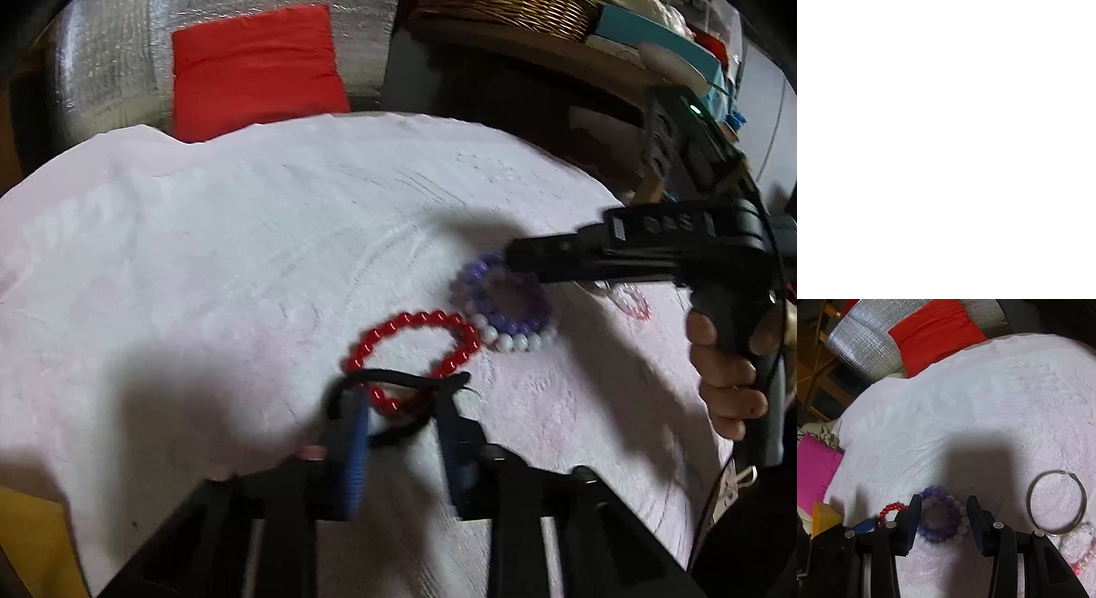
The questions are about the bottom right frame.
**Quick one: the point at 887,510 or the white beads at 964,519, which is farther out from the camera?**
Farther: the point at 887,510

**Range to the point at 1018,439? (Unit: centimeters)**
I'd say 13.9 cm.

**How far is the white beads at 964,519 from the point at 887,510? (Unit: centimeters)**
It comes to 12.1 cm.

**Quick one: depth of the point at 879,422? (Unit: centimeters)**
Approximately 38.8 cm.

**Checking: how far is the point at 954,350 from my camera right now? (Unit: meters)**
Somewhere near 0.486 m.

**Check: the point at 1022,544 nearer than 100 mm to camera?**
Yes.

